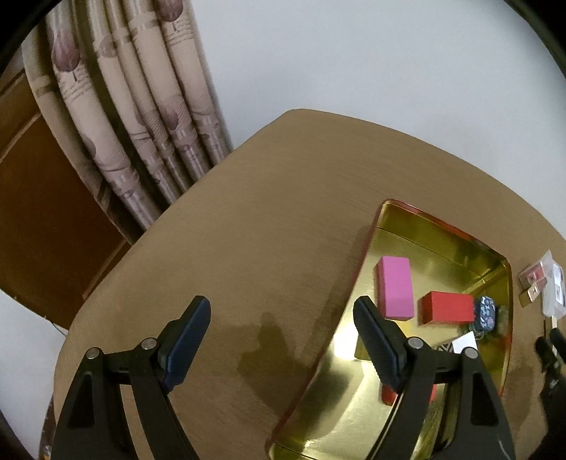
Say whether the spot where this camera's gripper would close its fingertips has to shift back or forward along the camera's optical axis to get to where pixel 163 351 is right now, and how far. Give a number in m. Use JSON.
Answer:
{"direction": "back", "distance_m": 0.065}

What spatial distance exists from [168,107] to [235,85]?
0.207 meters

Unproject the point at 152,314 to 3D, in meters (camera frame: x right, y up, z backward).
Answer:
(-0.146, -0.084, -0.206)

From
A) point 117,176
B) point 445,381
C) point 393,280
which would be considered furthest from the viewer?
point 117,176

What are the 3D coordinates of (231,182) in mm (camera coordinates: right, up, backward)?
(-77, 85, -316)

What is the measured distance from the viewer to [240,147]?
374 mm

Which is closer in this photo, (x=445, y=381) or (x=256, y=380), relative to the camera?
(x=445, y=381)

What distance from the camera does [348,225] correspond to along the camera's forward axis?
0.824ft

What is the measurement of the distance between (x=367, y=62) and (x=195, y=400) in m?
0.601

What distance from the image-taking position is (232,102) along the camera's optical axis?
0.577 meters

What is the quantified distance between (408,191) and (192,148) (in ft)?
2.104

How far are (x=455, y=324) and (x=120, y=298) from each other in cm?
38.9

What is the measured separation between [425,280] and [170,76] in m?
0.739

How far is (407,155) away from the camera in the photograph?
328mm

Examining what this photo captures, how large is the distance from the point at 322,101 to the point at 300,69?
3.79 inches

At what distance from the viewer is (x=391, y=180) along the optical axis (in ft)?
0.954

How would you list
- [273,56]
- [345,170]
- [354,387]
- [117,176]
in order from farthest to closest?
[117,176]
[273,56]
[345,170]
[354,387]

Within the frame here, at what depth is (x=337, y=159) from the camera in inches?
12.86

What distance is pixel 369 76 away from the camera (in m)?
0.343

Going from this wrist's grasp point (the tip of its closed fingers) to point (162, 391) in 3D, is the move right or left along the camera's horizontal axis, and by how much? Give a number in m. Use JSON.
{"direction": "left", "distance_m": 0.038}

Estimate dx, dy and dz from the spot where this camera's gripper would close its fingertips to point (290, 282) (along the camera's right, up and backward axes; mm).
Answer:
(8, -8, -87)

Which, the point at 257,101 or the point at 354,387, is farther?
the point at 257,101

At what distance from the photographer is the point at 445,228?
18.7cm

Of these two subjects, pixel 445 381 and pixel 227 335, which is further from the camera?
pixel 227 335

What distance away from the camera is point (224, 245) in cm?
25.1

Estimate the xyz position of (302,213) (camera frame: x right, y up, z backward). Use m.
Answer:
(0.025, 0.032, -0.267)

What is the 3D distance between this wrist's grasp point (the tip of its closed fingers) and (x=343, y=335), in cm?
8.8
